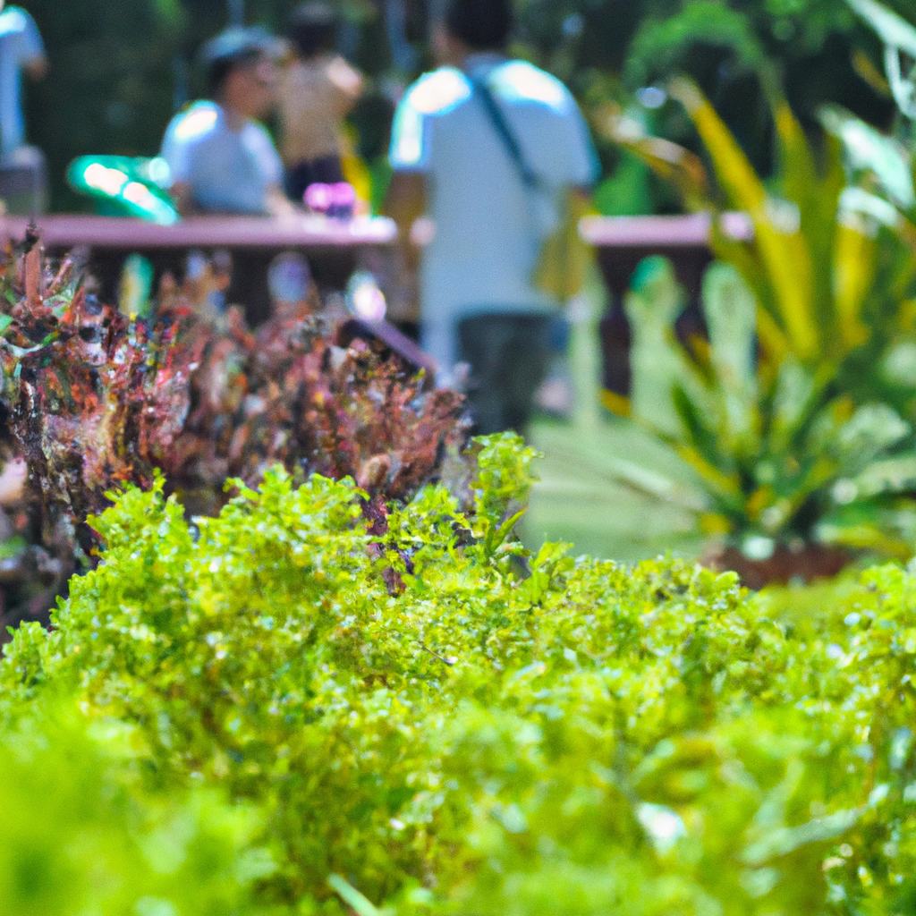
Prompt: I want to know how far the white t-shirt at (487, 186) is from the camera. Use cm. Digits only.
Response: 465

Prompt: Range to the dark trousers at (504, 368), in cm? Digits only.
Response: 475

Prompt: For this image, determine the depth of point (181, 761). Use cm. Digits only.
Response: 243

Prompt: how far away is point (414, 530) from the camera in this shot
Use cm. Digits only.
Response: 262

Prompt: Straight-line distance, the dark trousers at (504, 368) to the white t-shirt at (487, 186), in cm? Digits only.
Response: 47

